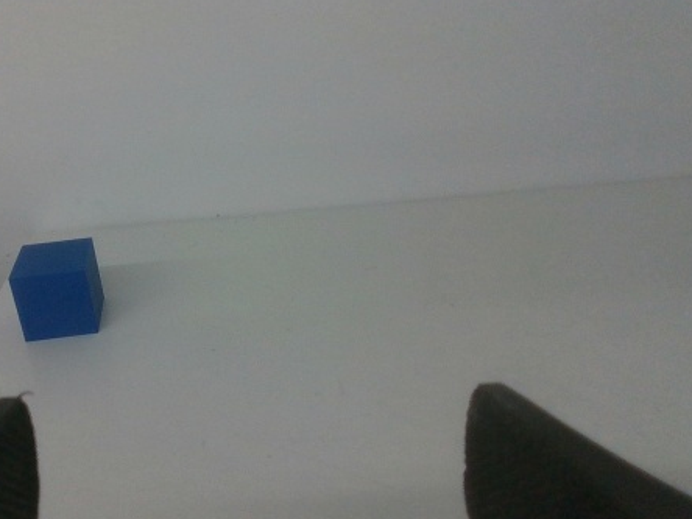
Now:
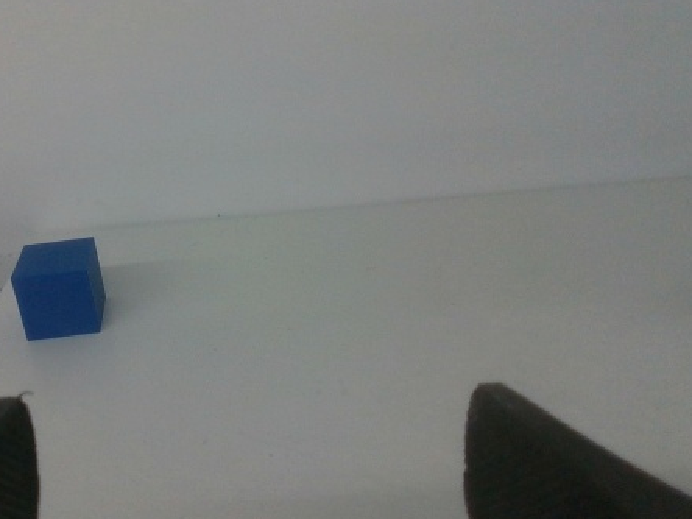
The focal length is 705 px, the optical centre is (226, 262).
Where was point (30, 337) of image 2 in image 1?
[28, 338]
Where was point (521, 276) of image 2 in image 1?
[520, 276]
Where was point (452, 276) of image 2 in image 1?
[451, 276]
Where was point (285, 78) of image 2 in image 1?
[284, 78]
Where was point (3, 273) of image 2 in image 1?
[1, 273]
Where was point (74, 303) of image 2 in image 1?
[72, 303]
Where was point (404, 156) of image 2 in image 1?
[403, 156]
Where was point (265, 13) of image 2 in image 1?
[264, 13]
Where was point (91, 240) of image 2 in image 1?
[89, 241]
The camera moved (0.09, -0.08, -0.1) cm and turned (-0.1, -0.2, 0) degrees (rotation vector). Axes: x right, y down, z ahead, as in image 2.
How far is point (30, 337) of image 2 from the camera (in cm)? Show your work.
Same point in image 1: (28, 338)
Lens distortion: small
Without the rotation = (28, 338) rotated by (0.1, 0.2, 0) degrees = (31, 337)
Disparity in x = 31 − 30 = 1 px, too small to triangulate
Estimated depth ≈ 48.7 cm
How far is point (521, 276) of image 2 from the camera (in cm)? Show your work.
Same point in image 1: (520, 276)
Lens distortion: small
Without the rotation = (520, 276) rotated by (0.1, 0.2, 0) degrees = (523, 275)
Disparity in x = 523 − 521 = 2 px, too small to triangulate
Estimated depth ≈ 50.0 cm
